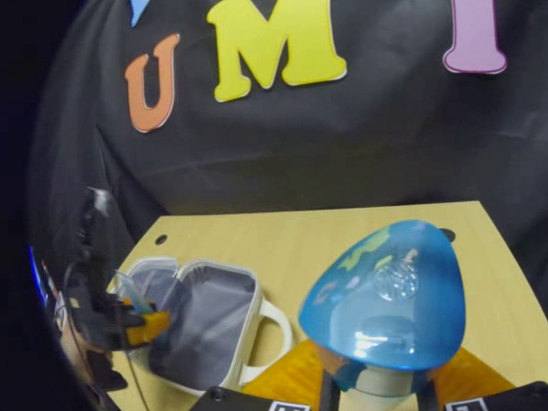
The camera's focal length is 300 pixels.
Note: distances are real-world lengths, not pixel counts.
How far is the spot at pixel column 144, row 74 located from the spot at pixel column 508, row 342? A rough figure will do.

111cm

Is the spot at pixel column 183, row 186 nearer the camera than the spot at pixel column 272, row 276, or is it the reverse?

the spot at pixel column 272, row 276

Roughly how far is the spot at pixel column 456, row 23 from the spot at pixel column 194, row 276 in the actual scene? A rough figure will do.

82cm

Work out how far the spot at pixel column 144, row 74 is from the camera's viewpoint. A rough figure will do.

76cm

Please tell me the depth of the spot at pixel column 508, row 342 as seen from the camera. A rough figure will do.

29cm

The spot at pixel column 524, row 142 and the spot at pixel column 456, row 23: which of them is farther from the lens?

the spot at pixel column 524, row 142

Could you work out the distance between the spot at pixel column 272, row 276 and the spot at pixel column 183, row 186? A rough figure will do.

48cm

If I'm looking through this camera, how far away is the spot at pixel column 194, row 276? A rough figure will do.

59cm

